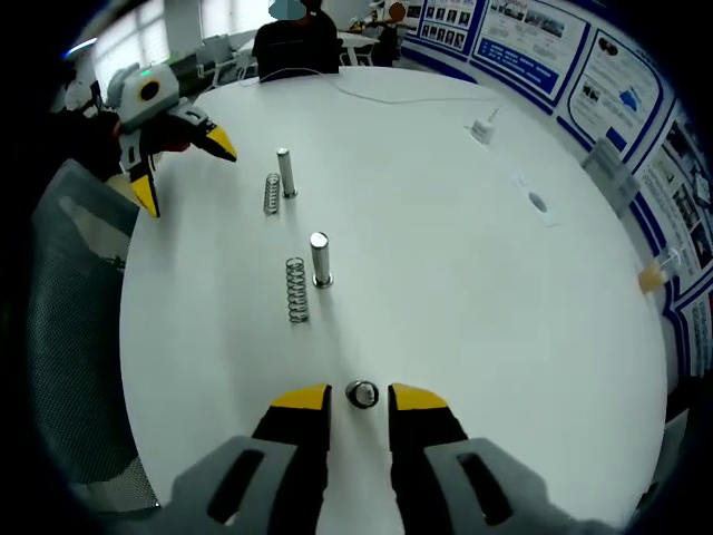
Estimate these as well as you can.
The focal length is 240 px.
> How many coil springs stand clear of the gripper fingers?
Two
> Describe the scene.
A gripper with yellow-tipped fingers is held over a white table, with a small metal part between the fingers. Metal pins and coil springs stand on the table, and another yellow-tipped gripper is at the left. Behind are a person in dark clothing, chairs, and a wall of blue and white posters.
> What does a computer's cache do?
Stores frequently used data for quick access
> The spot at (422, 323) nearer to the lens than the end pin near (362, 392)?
no
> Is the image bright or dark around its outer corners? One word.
Dark
